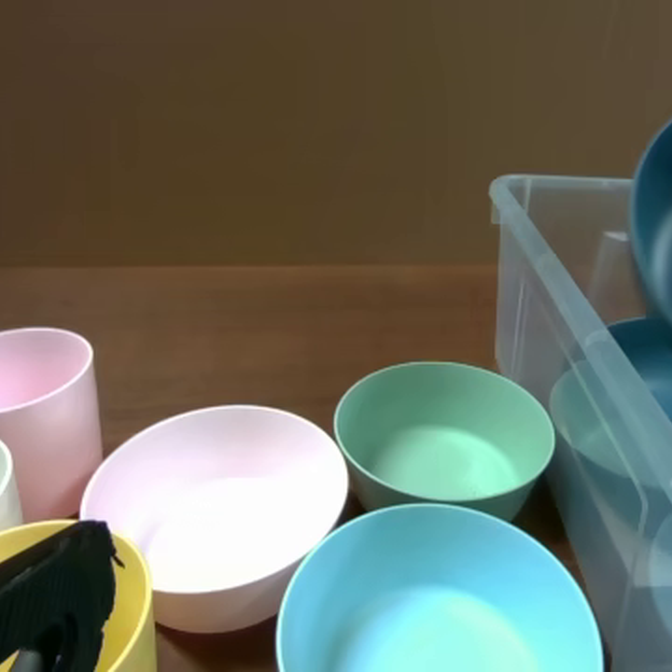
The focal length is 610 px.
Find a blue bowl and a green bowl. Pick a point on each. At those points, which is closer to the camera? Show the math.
Blue bowl: at (430, 590), depth ≈ 27.8 cm
Green bowl: at (447, 439), depth ≈ 38.2 cm
Compare the depths: 27.8 < 38.2
Closer: blue bowl
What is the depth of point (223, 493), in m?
0.329
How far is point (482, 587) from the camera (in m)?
0.272
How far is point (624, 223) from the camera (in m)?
0.457
